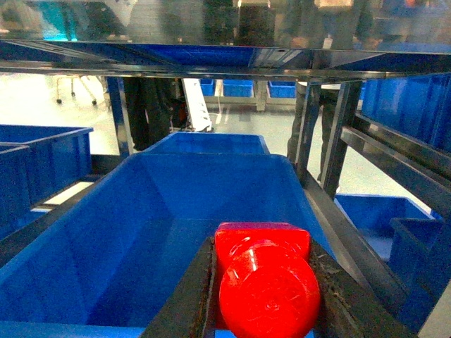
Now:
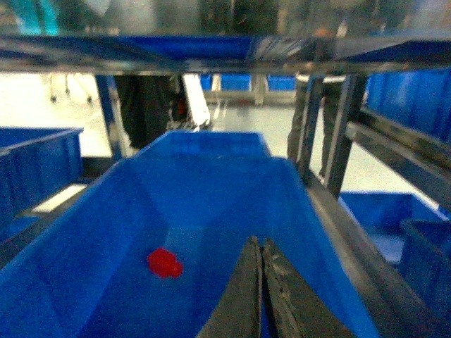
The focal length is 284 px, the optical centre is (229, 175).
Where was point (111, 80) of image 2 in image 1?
[121, 83]
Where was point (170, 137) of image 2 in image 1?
[175, 138]
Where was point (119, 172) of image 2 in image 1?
[131, 164]
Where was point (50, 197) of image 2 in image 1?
[60, 192]
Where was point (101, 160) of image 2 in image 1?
[108, 159]
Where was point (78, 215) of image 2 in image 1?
[97, 198]
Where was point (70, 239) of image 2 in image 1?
[90, 218]
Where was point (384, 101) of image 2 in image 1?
[377, 108]
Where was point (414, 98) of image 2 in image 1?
[404, 105]
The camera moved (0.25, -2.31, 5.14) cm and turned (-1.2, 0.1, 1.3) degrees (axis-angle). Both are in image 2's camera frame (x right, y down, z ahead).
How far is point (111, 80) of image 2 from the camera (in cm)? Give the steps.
In image 1: (121, 83)
Lens distortion: small
Without the rotation = (121, 83) rotated by (1.2, -0.1, -1.3) degrees = (118, 79)
Shift in x = 118 - 111 = 7 px, too small to triangulate
Estimated depth ~ 92.5 cm
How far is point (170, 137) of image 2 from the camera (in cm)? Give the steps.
In image 1: (175, 138)
Lens distortion: small
Without the rotation = (175, 138) rotated by (1.2, -0.1, -1.3) degrees = (173, 133)
Shift in y = 133 - 137 = -4 px, too small to triangulate
Estimated depth ~ 96.6 cm
